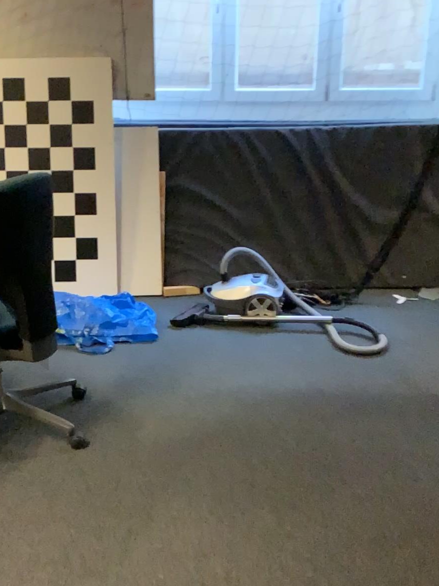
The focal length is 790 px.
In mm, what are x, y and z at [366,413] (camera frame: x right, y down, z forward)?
(569, 467, 3101)

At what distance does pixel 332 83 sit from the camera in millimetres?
4756

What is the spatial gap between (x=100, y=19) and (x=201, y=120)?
0.78 metres

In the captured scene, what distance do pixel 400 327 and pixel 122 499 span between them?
1.91 metres

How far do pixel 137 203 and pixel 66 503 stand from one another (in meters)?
2.17

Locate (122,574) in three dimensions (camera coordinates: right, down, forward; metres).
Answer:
(-0.27, 0.78, 2.19)

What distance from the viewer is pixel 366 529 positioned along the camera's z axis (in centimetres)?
240

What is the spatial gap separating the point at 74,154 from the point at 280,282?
4.32 feet

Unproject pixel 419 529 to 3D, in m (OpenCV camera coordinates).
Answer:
(0.60, 0.71, 2.40)

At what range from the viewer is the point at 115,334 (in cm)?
372

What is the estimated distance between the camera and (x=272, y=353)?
3635 mm

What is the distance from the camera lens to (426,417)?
3.07m

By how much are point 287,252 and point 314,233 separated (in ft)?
0.58

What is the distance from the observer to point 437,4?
4595 mm

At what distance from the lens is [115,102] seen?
4.23 metres

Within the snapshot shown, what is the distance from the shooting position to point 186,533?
2.37 metres

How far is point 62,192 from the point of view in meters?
4.21
